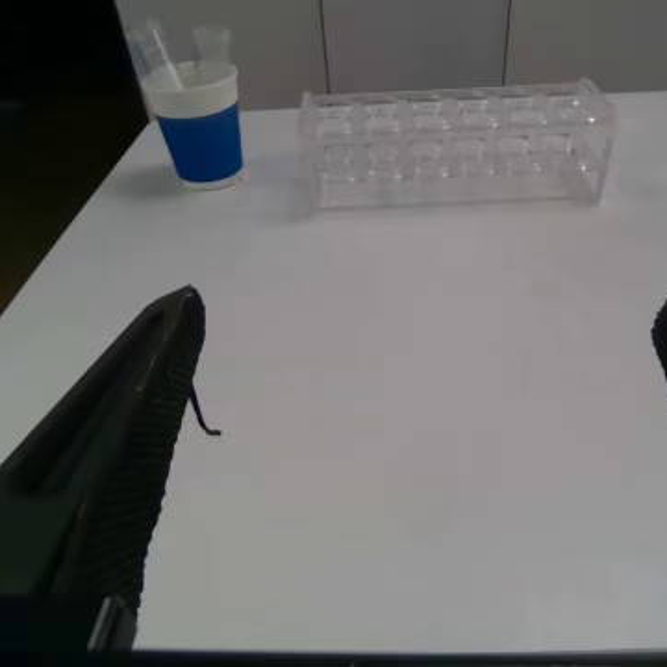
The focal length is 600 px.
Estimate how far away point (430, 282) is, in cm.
41.3
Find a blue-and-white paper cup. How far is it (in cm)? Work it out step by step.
Position in the image: (195, 110)
Endpoints: (188, 64), (196, 187)
Size in pixels = √((196 - 188)² + (187 - 64)²) = 123 px
Real size ≈ 10.4 cm
Depth = focal length · real size / size in pixels = 600 · 10.4 / 123 = 50.7 cm
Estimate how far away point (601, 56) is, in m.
1.169
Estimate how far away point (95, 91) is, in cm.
309.6
